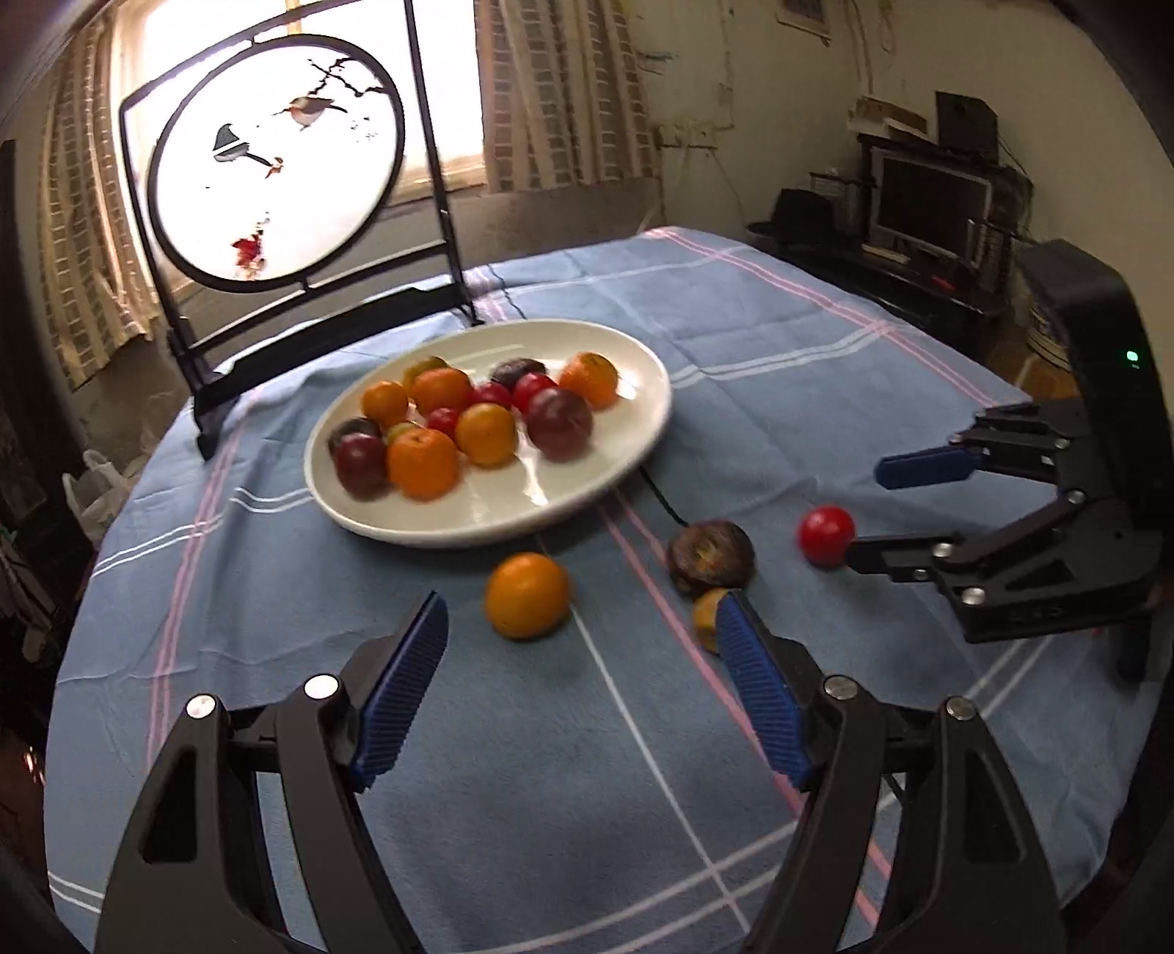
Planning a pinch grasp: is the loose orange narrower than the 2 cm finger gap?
No.
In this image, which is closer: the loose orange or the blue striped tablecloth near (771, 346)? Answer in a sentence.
The loose orange is closer to the camera.
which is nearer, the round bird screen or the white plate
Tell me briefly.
Going with the white plate.
